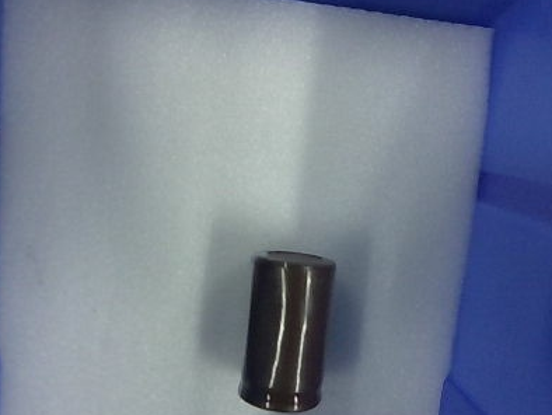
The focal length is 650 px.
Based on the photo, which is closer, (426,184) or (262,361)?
(262,361)

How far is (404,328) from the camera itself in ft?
0.823

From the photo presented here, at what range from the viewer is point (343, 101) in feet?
0.774

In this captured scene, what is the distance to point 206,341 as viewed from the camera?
243 millimetres

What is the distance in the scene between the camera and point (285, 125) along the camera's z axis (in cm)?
23.5

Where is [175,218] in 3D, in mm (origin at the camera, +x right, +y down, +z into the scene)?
(-36, 4, 236)

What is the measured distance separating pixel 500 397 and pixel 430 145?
3.66 inches

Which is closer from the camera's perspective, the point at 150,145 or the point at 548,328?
the point at 548,328

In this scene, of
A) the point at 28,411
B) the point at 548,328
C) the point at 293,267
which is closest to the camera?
the point at 548,328

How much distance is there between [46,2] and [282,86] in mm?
84

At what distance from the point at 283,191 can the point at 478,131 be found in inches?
3.02

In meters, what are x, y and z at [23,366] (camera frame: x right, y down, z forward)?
(-0.093, 0.058, 0.238)

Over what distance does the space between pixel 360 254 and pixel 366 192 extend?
0.024 m

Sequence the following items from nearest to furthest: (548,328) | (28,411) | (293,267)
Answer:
(548,328)
(293,267)
(28,411)

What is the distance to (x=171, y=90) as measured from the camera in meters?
0.229

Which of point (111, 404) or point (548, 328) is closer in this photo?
point (548, 328)

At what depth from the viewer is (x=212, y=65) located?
0.230 metres

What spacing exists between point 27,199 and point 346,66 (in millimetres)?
123

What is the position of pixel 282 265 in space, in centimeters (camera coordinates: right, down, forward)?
(0.2, 2.0, 21.9)

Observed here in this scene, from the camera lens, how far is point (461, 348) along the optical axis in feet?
0.812

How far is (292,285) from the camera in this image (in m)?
0.218

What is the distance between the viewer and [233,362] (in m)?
0.245

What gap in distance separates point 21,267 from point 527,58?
0.190m
